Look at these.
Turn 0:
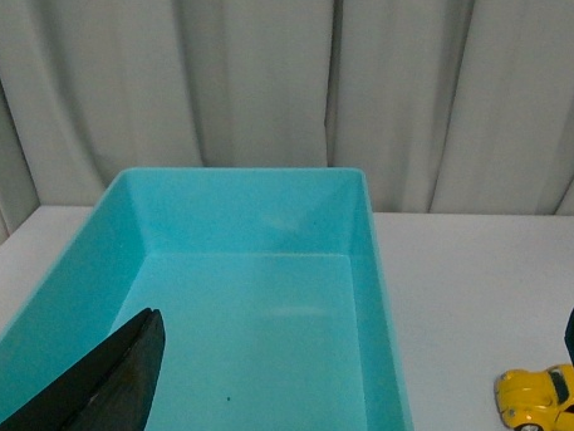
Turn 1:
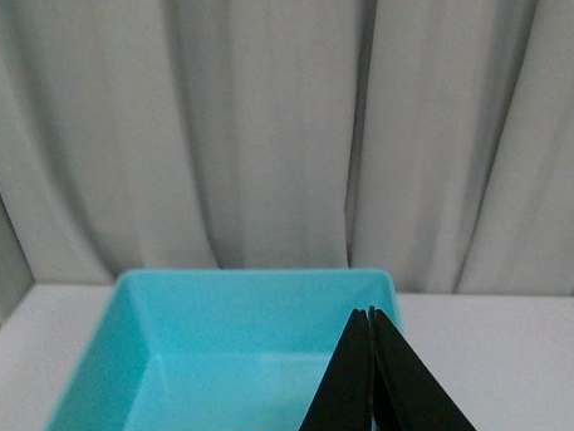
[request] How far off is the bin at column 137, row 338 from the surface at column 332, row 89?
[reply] The segment joining the surface at column 332, row 89 and the bin at column 137, row 338 has a length of 0.282 metres.
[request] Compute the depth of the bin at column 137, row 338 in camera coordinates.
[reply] The scene depth at the bin at column 137, row 338 is 0.465 metres.
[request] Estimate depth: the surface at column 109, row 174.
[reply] In this image, the depth of the surface at column 109, row 174 is roughly 0.497 metres.
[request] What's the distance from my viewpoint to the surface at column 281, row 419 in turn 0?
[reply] The distance from the camera to the surface at column 281, row 419 in turn 0 is 0.365 metres.
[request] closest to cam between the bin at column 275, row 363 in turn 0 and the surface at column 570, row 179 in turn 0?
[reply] Of the surface at column 570, row 179 in turn 0 and the bin at column 275, row 363 in turn 0, the one nearer the lens is the bin at column 275, row 363 in turn 0.
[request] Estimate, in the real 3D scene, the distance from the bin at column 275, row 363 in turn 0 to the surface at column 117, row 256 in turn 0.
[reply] The bin at column 275, row 363 in turn 0 and the surface at column 117, row 256 in turn 0 sit about 0.178 metres from each other.
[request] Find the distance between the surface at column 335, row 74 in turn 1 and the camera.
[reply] The surface at column 335, row 74 in turn 1 is at a depth of 0.404 metres.
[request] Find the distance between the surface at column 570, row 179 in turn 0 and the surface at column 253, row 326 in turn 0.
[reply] The vector from the surface at column 570, row 179 in turn 0 to the surface at column 253, row 326 in turn 0 has a length of 0.404 metres.
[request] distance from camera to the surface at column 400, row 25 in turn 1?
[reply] The surface at column 400, row 25 in turn 1 lies at roughly 0.378 metres from the camera.
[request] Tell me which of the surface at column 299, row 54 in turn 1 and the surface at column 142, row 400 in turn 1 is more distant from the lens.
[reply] Checking the surface at column 299, row 54 in turn 1 against the surface at column 142, row 400 in turn 1, the farther from the camera turns out to be the surface at column 142, row 400 in turn 1.
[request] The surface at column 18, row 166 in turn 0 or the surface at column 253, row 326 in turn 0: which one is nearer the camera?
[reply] Between the surface at column 18, row 166 in turn 0 and the surface at column 253, row 326 in turn 0, the one that comes first in depth is the surface at column 253, row 326 in turn 0.
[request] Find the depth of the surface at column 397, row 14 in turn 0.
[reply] The surface at column 397, row 14 in turn 0 is at a depth of 0.469 metres.
